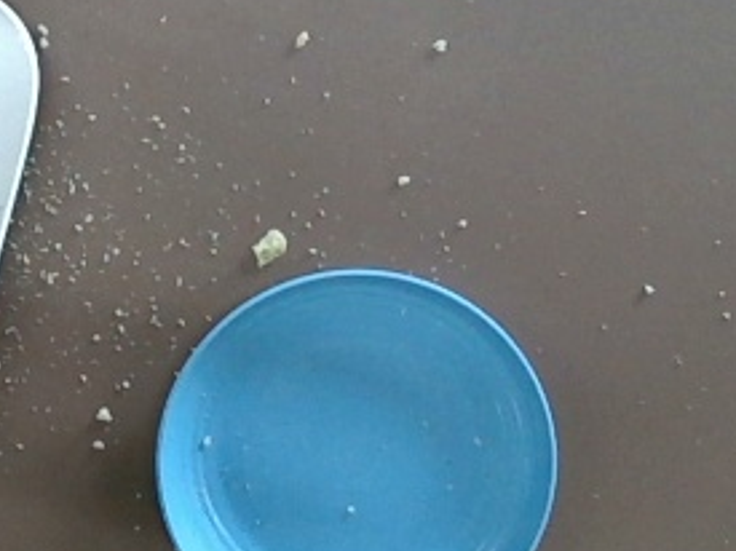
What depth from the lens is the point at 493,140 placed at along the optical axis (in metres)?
0.529

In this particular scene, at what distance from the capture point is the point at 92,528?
1.744 feet

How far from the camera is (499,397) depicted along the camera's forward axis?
534 mm

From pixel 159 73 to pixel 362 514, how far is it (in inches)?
9.73

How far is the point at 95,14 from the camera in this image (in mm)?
496

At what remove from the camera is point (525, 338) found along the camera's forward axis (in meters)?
0.545

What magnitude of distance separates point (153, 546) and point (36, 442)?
0.270 ft

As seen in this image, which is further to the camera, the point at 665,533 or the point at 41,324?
the point at 665,533

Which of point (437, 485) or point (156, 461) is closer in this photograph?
point (156, 461)

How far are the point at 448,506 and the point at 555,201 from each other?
16.4cm

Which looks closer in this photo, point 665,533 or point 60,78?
point 60,78

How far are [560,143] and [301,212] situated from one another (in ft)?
0.437

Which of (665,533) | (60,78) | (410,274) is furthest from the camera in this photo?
(665,533)

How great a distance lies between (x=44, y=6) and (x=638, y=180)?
30.8 cm

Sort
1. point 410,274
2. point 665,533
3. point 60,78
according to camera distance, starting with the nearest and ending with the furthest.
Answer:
point 60,78 → point 410,274 → point 665,533

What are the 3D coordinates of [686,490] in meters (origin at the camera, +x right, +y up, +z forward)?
(0.160, -0.110, 0.566)

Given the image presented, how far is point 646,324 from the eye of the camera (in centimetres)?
55.1

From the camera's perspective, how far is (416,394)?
53.5 centimetres

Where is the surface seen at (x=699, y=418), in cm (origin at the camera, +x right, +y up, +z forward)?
(16.6, -7.2, 56.2)

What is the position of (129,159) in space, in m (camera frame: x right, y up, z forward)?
(-0.120, 0.058, 0.508)

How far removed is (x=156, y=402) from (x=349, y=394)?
3.88 inches

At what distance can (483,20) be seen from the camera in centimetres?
52.0

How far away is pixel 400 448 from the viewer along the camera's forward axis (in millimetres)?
539
